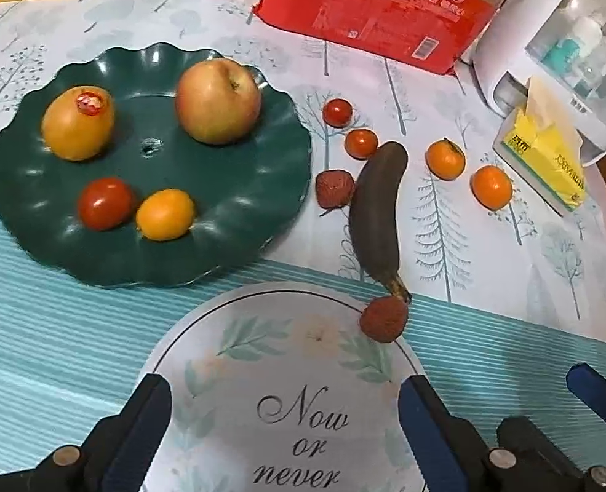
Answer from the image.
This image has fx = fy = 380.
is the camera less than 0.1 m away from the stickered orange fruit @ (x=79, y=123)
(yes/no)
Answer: no
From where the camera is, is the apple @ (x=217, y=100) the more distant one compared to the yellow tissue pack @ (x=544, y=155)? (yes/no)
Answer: no
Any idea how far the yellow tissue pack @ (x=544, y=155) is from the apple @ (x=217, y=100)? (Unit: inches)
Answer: Straight line: 15.1 in.
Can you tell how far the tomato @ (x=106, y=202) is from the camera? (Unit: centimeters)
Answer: It's roughly 20.6 cm from the lens.
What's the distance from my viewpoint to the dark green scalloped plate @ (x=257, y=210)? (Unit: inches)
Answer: Looks like 10.0 in.
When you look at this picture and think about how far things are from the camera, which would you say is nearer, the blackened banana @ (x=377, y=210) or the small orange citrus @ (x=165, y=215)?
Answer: The small orange citrus, it seems.
